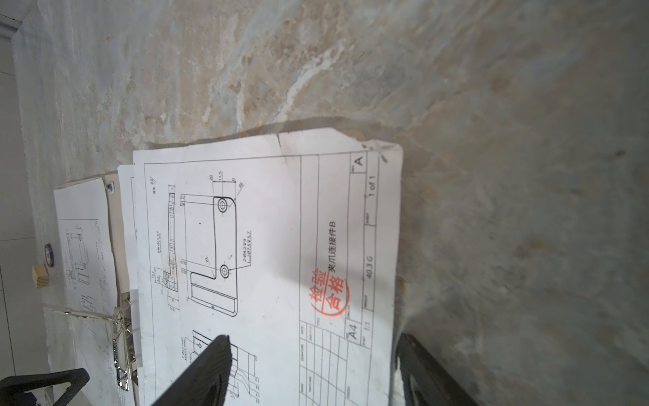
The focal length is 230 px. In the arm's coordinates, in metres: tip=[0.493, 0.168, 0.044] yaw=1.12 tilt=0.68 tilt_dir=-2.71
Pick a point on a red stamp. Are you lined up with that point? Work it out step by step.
Red stamp: at (330, 291)
Going straight down, the gripper lands at: (335, 322)
Gap right in the image: about -0.002 m
Gap up in the image: about 0.014 m
Image right, in the arm's axes = (cos(yaw), sin(yaw)) = (cos(1.12), sin(1.12)) = (0.436, 0.900)
Image up, in the arm's axes = (-sin(yaw), cos(yaw)) = (-0.900, 0.436)
Move = gap right * image right + gap up * image up = -0.002 * (0.436, 0.900) + 0.014 * (-0.900, 0.436) = (-0.013, 0.004) m
Goal = tip + move = (0.493, 0.168) + (-0.013, 0.004) = (0.480, 0.172) m
Length of the move = sqrt((-0.013)^2 + 0.004^2) = 0.014 m
Lined up (within 0.02 m)? 0.014 < 0.02, so yes
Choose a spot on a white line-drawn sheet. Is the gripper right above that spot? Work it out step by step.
White line-drawn sheet: at (267, 216)
Going straight down, the gripper lands at: (335, 322)
Gap right in the image: about -0.042 m
Gap up in the image: about 0.048 m
Image right, in the arm's axes = (cos(yaw), sin(yaw)) = (cos(1.12), sin(1.12)) = (0.436, 0.900)
Image up, in the arm's axes = (-sin(yaw), cos(yaw)) = (-0.900, 0.436)
Move = gap right * image right + gap up * image up = -0.042 * (0.436, 0.900) + 0.048 * (-0.900, 0.436) = (-0.062, -0.017) m
Goal = tip + move = (0.493, 0.168) + (-0.062, -0.017) = (0.431, 0.151) m
Length of the move = sqrt((-0.062)^2 + (-0.017)^2) = 0.064 m
Lined up (within 0.02 m)? 0.064 >= 0.02, so no
